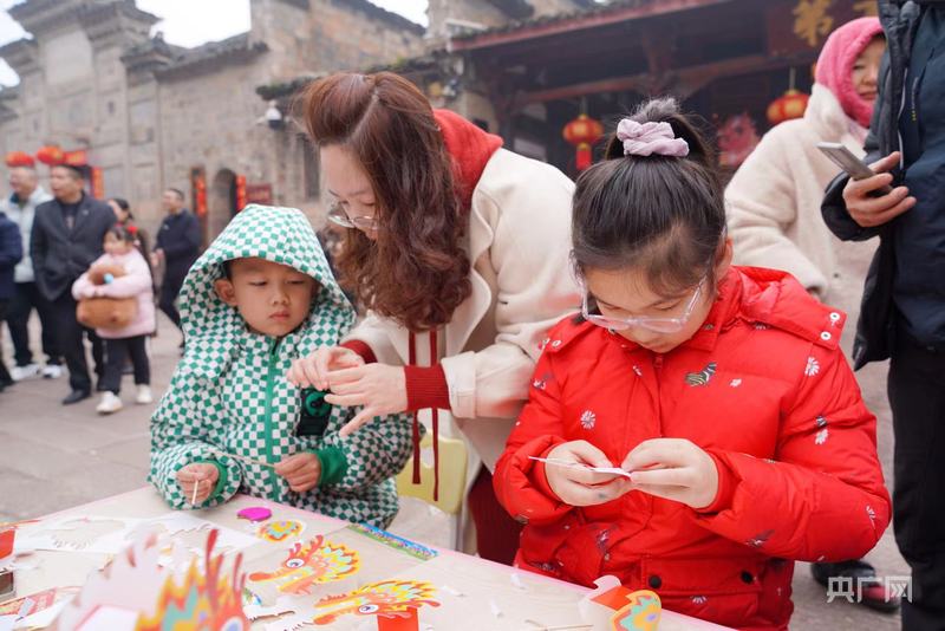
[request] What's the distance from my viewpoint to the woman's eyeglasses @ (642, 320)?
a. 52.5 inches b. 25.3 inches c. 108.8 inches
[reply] a. 52.5 inches
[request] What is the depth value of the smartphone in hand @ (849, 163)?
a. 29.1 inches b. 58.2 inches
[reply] b. 58.2 inches
